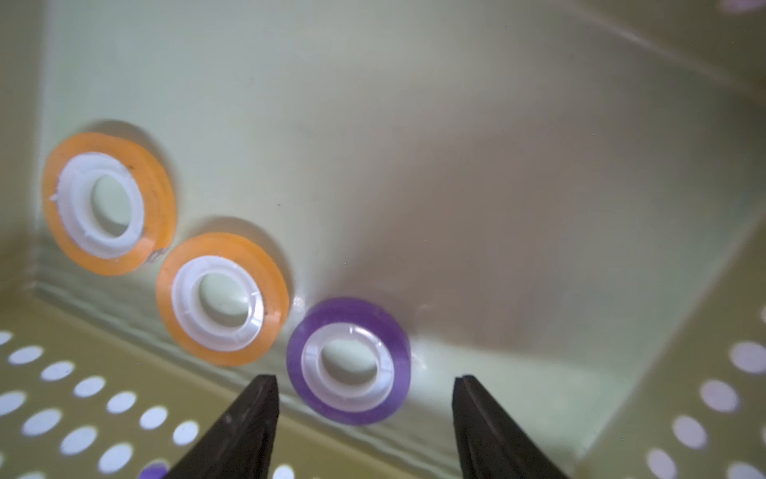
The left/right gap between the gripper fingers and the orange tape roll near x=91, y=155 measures 114 mm to the left.
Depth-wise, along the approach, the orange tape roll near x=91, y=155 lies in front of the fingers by 47 mm.
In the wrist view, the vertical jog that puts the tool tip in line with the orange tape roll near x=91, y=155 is 68 mm up.
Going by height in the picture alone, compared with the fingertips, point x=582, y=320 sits higher.
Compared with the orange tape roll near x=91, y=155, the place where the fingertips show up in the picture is lower.
